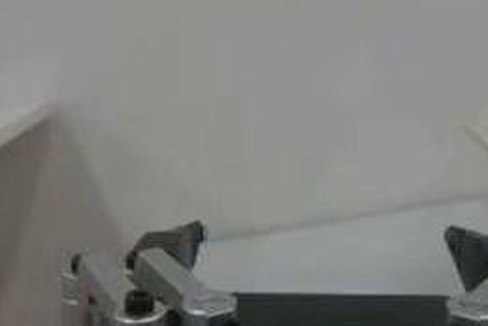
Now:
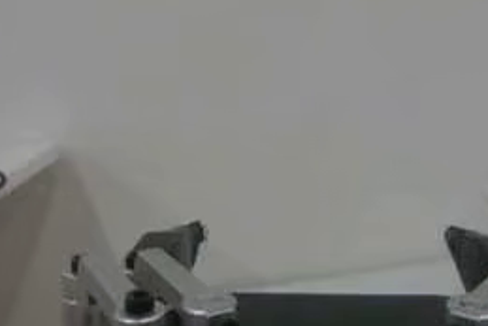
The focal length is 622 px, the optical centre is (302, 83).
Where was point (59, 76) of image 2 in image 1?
[47, 32]
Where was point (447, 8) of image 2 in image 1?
out of view
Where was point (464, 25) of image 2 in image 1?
out of view
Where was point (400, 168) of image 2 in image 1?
[389, 115]
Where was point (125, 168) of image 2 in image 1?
[117, 123]
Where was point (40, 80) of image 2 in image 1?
[29, 37]
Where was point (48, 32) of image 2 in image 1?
out of view
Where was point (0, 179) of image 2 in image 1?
out of view
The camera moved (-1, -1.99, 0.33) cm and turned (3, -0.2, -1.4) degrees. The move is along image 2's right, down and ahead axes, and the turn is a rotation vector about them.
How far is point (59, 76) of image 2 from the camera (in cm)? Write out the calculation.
Same point in image 1: (47, 32)
Lens distortion: small
Corrected for the turn = (47, 32) rotated by (-3, 0.2, 1.4) degrees = (51, 59)
Parallax in y = 59 - 76 = -17 px
Pixels from centre = 59 - 83 = -24 px
Depth = (focal length * move down - pixels from centre * move ahead) / parallax = (622 * (-1.99) - (-24) * 0.33) / (-17) = (-1237.78 - (-7.92)) / (-17) = -1229.86 / (-17) = 72.3 cm
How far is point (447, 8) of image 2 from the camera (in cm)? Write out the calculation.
Same point in image 1: out of view, so can't triangulate
Depth: about 66.9 cm
